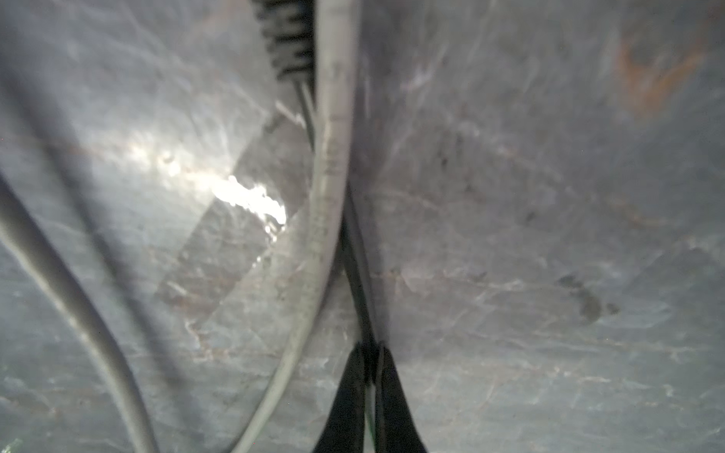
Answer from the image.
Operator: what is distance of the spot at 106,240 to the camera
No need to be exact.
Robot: approximately 7 centimetres
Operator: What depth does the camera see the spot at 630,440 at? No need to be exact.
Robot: approximately 14 centimetres
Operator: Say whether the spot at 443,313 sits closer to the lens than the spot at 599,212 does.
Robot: no
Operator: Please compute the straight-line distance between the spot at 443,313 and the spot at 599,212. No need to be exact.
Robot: approximately 5 centimetres
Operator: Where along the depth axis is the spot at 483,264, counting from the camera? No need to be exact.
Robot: approximately 7 centimetres
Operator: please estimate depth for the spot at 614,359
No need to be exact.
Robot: approximately 10 centimetres
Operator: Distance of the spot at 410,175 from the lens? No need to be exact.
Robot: approximately 6 centimetres
